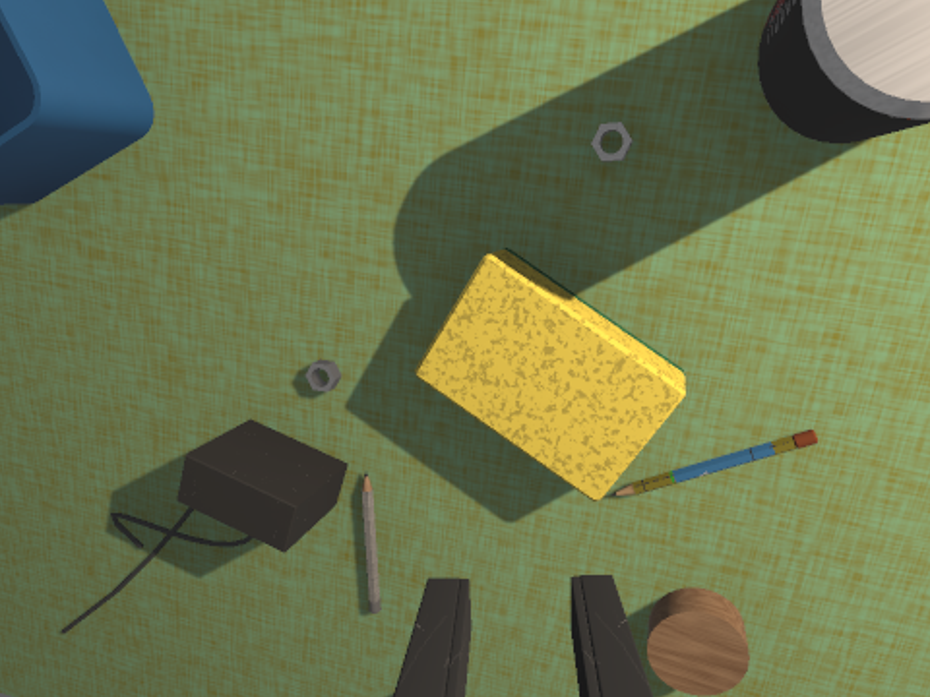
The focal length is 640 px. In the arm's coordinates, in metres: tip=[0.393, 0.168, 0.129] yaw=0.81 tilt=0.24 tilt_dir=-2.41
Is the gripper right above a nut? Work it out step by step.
Nut: pixel (599, 142)
Spot straight below the gripper: (611, 357)
Gap right in the picture ≈ -0.010 m
Gap up in the picture ≈ 0.095 m
Picture right, in the arm's axes = (cos(yaw), sin(yaw)) = (cos(0.81), sin(0.81)) = (0.689, 0.724)
Picture up, in the arm's axes = (-sin(yaw), cos(yaw)) = (-0.724, 0.689)
Move = gap right × picture right + gap up × picture up = -0.010 × (0.689, 0.724) + 0.095 × (-0.724, 0.689) = (-0.076, 0.058) m
Target = tip + move = (0.393, 0.168) + (-0.076, 0.058) = (0.317, 0.226) m
Distance to move = √((-0.076)² + 0.058²) = 0.096 m
Lined up (within 0.02 m)? 0.096 ≥ 0.02, so no
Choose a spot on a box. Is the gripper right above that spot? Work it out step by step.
Box: pixel (262, 483)
Spot straight below the gripper: (611, 357)
Gap right in the picture ≈ -0.180 m
Gap up in the picture ≈ -0.072 m
Picture right, in the arm's axes = (cos(yaw), sin(yaw)) = (cos(0.81), sin(0.81)) = (0.689, 0.724)
Picture up, in the arm's axes = (-sin(yaw), cos(yaw)) = (-0.724, 0.689)
Move = gap right × picture right + gap up × picture up = -0.180 × (0.689, 0.724) + (-0.072) × (-0.724, 0.689) = (-0.072, -0.180) m
Target = tip + move = (0.393, 0.168) + (-0.072, -0.180) = (0.321, -0.012) m
Distance to move = √((-0.072)² + (-0.180)²) = 0.194 m
Lined up (within 0.02 m)? 0.194 ≥ 0.02, so no
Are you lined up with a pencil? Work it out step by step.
Pencil: pixel (721, 463)
Spot straight below the gripper: (611, 357)
Gap right in the picture ≈ 0.054 m
Gap up in the picture ≈ -0.060 m
Picture right, in the arm's axes = (cos(yaw), sin(yaw)) = (cos(0.81), sin(0.81)) = (0.689, 0.724)
Picture up, in the arm's axes = (-sin(yaw), cos(yaw)) = (-0.724, 0.689)
Move = gap right × picture right + gap up × picture up = 0.054 × (0.689, 0.724) + (-0.060) × (-0.724, 0.689) = (0.081, -0.002) m
Target = tip + move = (0.393, 0.168) + (0.081, -0.002) = (0.474, 0.166) m
Distance to move = √(0.081² + (-0.002)²) = 0.081 m
Lined up (within 0.02 m)? 0.081 ≥ 0.02, so no
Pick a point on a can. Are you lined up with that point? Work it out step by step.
Can: pixel (927, 16)
Spot straight below the gripper: (611, 357)
Gap right in the picture ≈ 0.088 m
Gap up in the picture ≈ 0.117 m
Picture right, in the arm's axes = (cos(yaw), sin(yaw)) = (cos(0.81), sin(0.81)) = (0.689, 0.724)
Picture up, in the arm's axes = (-sin(yaw), cos(yaw)) = (-0.724, 0.689)
Move = gap right × picture right + gap up × picture up = 0.088 × (0.689, 0.724) + 0.117 × (-0.724, 0.689) = (-0.024, 0.144) m
Target = tip + move = (0.393, 0.168) + (-0.024, 0.144) = (0.369, 0.312) m
Distance to move = √((-0.024)² + 0.144²) = 0.146 m
Lined up (within 0.02 m)? 0.146 ≥ 0.02, so no
